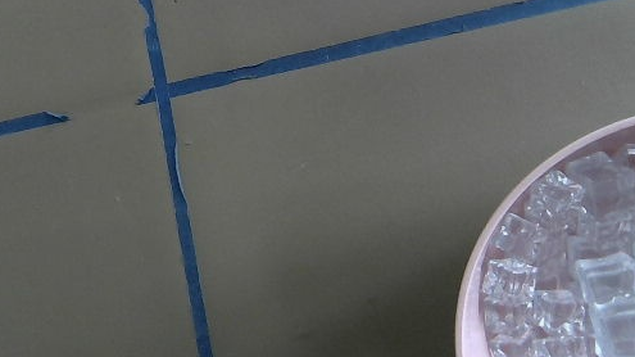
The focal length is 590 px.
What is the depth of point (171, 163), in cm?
40.0
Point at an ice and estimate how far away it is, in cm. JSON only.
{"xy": [607, 182], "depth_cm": 28.5}
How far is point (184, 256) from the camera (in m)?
0.399
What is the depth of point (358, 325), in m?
0.369
